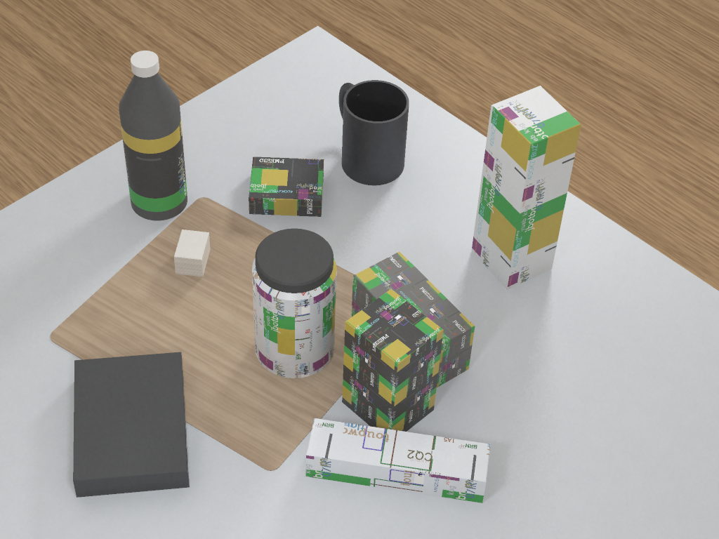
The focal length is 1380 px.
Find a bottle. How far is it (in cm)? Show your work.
Pixel: (152, 142)
Edges: (123, 138), (181, 132)
Span in pixels = √((181 − 123)² + (138 − 132)²) = 58 px
Actual span ≈ 6.6 cm
Depth = focal length × actual span ÷ span in pixels = 1380 × 6.6 ÷ 58 = 157.0 cm
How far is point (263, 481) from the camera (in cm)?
139.4
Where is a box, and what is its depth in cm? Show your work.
Pixel: (129, 424)
Edges: (73, 427), (186, 421)
Span in pixels = √((186 − 73)² + (427 − 421)²) = 113 px
Actual span ≈ 11.2 cm
Depth = focal length × actual span ÷ span in pixels = 1380 × 11.2 ÷ 113 = 136.8 cm
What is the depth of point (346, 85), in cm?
168.0
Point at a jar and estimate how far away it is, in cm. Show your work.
Pixel: (294, 302)
Edges: (253, 303), (335, 303)
Span in pixels = 335 − 253 = 82 px
Actual span ≈ 8.3 cm
Depth = focal length × actual span ÷ span in pixels = 1380 × 8.3 ÷ 82 = 139.7 cm
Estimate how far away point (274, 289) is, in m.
1.381
